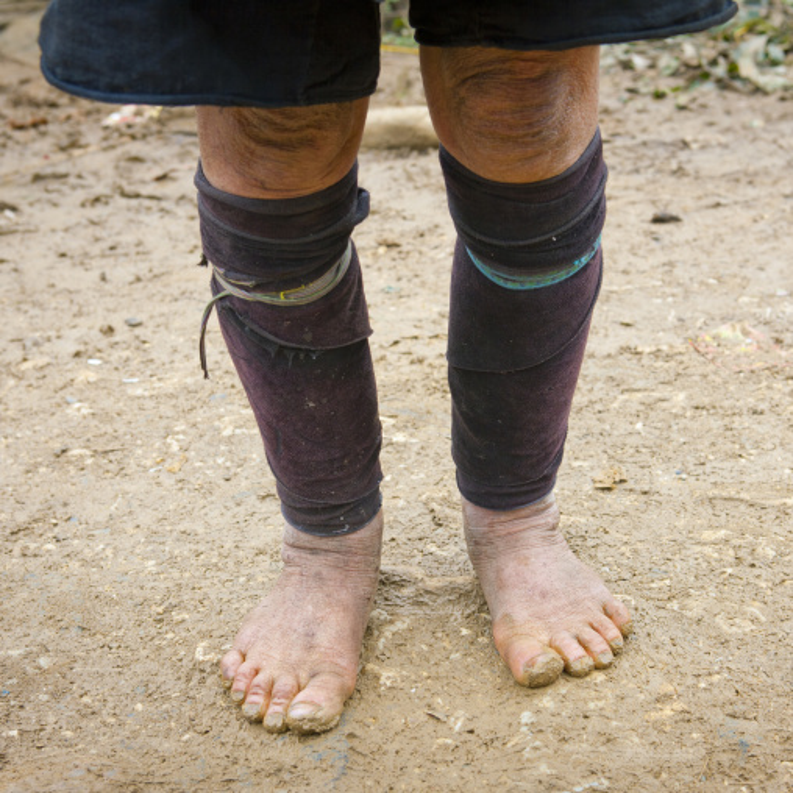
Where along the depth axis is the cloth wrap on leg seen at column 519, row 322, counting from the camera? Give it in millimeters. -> 1030
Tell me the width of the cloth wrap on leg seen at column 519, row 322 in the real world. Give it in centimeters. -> 10.4
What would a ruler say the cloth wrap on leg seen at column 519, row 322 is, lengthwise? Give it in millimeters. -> 290
